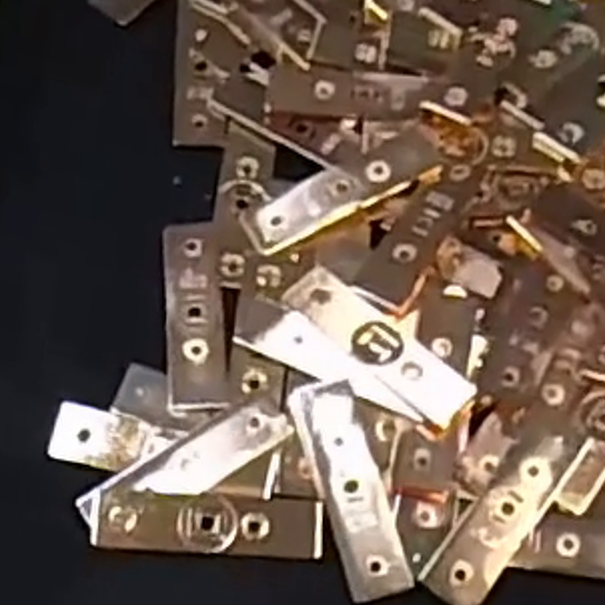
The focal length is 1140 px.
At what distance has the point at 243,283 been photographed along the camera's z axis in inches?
13.03

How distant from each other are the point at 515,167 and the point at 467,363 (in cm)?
6.7

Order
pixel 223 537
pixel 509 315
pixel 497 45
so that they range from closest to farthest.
1. pixel 223 537
2. pixel 509 315
3. pixel 497 45

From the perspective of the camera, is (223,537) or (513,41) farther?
(513,41)

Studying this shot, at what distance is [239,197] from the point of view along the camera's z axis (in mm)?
347

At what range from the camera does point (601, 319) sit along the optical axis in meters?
0.329

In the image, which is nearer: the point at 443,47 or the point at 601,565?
the point at 601,565

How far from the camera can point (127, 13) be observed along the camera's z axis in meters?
0.377

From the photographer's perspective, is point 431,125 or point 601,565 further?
point 431,125

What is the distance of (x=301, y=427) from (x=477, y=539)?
0.055 metres

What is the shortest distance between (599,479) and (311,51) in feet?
0.521

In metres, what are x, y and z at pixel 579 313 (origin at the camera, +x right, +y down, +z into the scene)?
(0.078, 0.004, 0.329)

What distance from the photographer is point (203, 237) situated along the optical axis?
33.9 cm

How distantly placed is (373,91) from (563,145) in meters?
0.059

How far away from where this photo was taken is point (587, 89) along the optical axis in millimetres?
367

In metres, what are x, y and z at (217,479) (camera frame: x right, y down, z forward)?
(-0.023, 0.047, 0.301)

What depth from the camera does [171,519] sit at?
0.294m

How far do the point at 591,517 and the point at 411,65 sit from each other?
151 mm

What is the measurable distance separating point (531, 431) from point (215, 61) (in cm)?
15.3

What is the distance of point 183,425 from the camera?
12.11 inches

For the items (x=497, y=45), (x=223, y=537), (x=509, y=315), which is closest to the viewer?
(x=223, y=537)

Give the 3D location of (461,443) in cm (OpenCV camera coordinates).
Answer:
(4.3, 3.8, 30.9)

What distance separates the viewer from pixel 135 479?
298 millimetres
